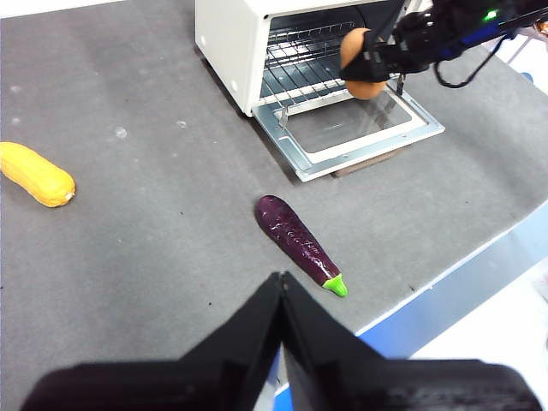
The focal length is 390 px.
For this image, determine the depth of the point at <343, 312>.
[A] 48.5 cm
[B] 28.9 cm
-> [A]
Of the yellow squash @ <34, 174> and the potato @ <366, 89>, which is a longer way from the camera?
[A] the yellow squash
[B] the potato
-> [B]
Report the depth value at the point at <207, 112>.
[A] 64.2 cm
[B] 36.7 cm
[C] 112.5 cm
-> [A]
Let me know the depth of the point at <174, 274>.
[A] 47.8 cm
[B] 10.9 cm
[C] 22.9 cm
-> [A]
Give me the direct distance from the yellow squash @ <34, 174> to the potato @ <366, 89>.
[A] 45.5 cm
[B] 156.2 cm
[C] 289.3 cm
[D] 84.3 cm
-> [A]
What's the as-the-crow-flies distance from the point at <223, 145> to the point at <498, 327>?
[A] 95.5 cm
[B] 22.5 cm
[C] 46.4 cm
-> [C]
Say which is more distant from the camera: the point at <498, 327> or the point at <223, 145>.
[A] the point at <498, 327>
[B] the point at <223, 145>
-> [B]
